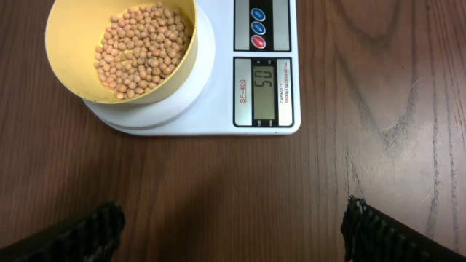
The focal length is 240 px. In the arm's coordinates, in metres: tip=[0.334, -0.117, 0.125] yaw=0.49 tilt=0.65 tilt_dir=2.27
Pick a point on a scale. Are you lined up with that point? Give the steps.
Scale: pixel (235, 98)
Where the gripper would land if lowered vertically: (254, 192)
Error right in the image ≈ -0.015 m
Error up in the image ≈ 0.084 m
Image right, in the arm's axes = (cos(yaw), sin(yaw)) = (cos(0.49), sin(0.49)) = (0.882, 0.471)
Image up, in the arm's axes = (-sin(yaw), cos(yaw)) = (-0.471, 0.882)
Move = error right · image right + error up · image up = -0.015 · (0.882, 0.471) + 0.084 · (-0.471, 0.882) = (-0.053, 0.067) m
Target = tip + move = (0.334, -0.117) + (-0.053, 0.067) = (0.281, -0.050) m
Length of the move = √((-0.053)² + 0.067²) = 0.085 m
Lined up (within 0.02 m)? 0.085 ≥ 0.02, so no
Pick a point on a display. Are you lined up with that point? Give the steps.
Display: pixel (264, 105)
Where the gripper would land if lowered vertically: (254, 192)
Error right in the image ≈ 0.011 m
Error up in the image ≈ 0.078 m
Image right, in the arm's axes = (cos(yaw), sin(yaw)) = (cos(0.49), sin(0.49)) = (0.882, 0.471)
Image up, in the arm's axes = (-sin(yaw), cos(yaw)) = (-0.471, 0.882)
Move = error right · image right + error up · image up = 0.011 · (0.882, 0.471) + 0.078 · (-0.471, 0.882) = (-0.027, 0.074) m
Target = tip + move = (0.334, -0.117) + (-0.027, 0.074) = (0.307, -0.043) m
Length of the move = √((-0.027)² + 0.074²) = 0.079 m
Lined up (within 0.02 m)? 0.079 ≥ 0.02, so no
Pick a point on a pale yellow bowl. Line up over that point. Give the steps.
Pale yellow bowl: pixel (78, 22)
Where the gripper would land if lowered vertically: (254, 192)
Error right in the image ≈ -0.141 m
Error up in the image ≈ 0.139 m
Image right, in the arm's axes = (cos(yaw), sin(yaw)) = (cos(0.49), sin(0.49)) = (0.882, 0.471)
Image up, in the arm's axes = (-sin(yaw), cos(yaw)) = (-0.471, 0.882)
Move = error right · image right + error up · image up = -0.141 · (0.882, 0.471) + 0.139 · (-0.471, 0.882) = (-0.190, 0.056) m
Target = tip + move = (0.334, -0.117) + (-0.190, 0.056) = (0.144, -0.061) m
Length of the move = √((-0.190)² + 0.056²) = 0.198 m
Lined up before the move (within 0.02 m)? 0.198 ≥ 0.02, so no
